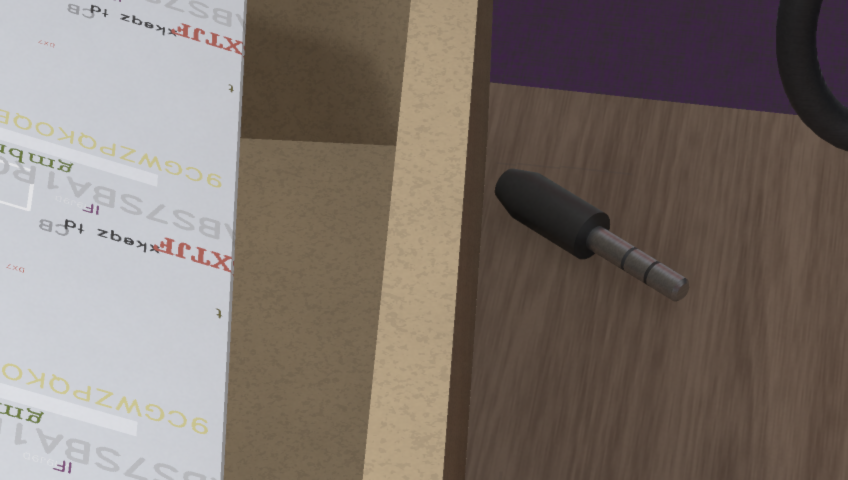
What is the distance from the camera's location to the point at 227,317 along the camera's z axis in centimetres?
63.2

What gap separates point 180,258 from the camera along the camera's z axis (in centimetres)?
64.1

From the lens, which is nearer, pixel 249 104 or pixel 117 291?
pixel 117 291

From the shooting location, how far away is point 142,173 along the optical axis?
2.162 feet

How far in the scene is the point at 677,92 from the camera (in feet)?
7.87

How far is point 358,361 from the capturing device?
0.83 m

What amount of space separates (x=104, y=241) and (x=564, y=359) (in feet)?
0.72

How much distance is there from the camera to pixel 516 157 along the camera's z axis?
35.39 inches

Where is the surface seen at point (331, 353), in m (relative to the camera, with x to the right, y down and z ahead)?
(-0.022, 0.027, 0.830)

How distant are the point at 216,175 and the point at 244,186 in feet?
0.70

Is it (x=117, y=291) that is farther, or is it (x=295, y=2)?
(x=295, y=2)

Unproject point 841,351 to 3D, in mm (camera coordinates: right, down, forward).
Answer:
(100, 27, 840)

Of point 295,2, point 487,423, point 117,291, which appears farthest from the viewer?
point 295,2

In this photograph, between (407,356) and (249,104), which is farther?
(249,104)

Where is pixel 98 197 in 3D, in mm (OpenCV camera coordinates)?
(-60, -8, 647)

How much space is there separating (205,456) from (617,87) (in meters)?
1.82

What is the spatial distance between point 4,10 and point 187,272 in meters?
0.08

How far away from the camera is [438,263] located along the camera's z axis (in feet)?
1.92

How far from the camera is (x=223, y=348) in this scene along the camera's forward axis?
0.62 m

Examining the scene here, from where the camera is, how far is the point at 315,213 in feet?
2.87

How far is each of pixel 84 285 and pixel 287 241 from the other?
0.24 metres

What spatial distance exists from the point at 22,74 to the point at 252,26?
20.9 centimetres

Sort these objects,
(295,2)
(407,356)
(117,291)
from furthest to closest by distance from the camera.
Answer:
1. (295,2)
2. (117,291)
3. (407,356)
